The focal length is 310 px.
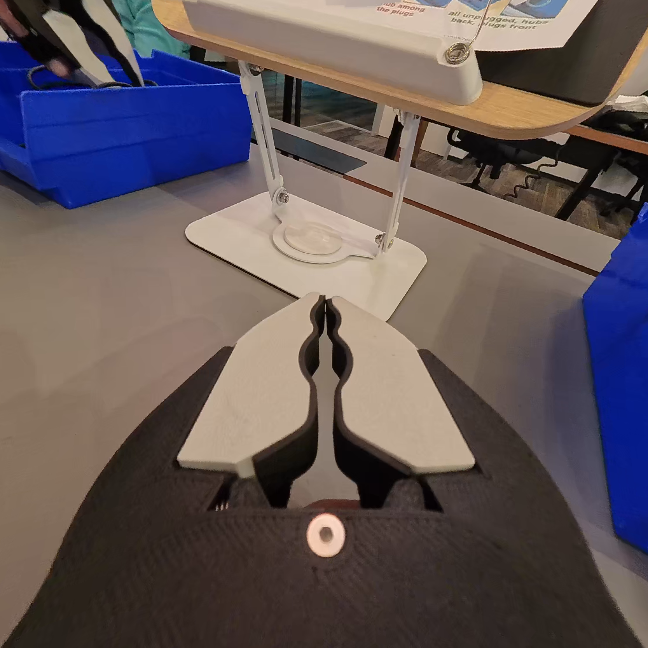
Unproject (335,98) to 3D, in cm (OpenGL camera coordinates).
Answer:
(17.9, 340.3, -465.1)

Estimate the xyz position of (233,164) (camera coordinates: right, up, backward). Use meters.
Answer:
(-0.135, 0.240, -0.466)

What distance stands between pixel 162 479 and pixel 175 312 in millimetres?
200

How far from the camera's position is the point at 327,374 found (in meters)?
0.221

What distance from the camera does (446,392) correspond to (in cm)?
8.1

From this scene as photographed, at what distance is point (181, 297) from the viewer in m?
0.253

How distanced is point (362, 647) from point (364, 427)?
0.121ft

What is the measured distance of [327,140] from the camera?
0.637 m

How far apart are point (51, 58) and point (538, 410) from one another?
0.559 meters

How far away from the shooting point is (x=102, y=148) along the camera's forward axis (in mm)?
306

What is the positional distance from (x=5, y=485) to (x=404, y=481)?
0.190 metres

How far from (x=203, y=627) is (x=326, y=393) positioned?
0.170 metres

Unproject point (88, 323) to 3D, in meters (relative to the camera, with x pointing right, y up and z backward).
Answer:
(-0.165, 0.000, -0.220)

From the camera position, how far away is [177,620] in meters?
0.043

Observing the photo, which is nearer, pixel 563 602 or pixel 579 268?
pixel 563 602

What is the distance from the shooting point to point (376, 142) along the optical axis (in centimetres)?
367.9

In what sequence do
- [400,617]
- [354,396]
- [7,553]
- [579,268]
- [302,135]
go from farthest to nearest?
[302,135] > [579,268] > [7,553] > [354,396] > [400,617]

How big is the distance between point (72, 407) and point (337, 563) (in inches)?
7.63

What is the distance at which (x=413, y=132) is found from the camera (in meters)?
0.214

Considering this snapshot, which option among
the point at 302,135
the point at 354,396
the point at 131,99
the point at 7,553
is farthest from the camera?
the point at 302,135

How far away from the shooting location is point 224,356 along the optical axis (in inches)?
3.66

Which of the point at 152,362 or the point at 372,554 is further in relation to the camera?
the point at 152,362

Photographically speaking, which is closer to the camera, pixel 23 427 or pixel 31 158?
pixel 23 427
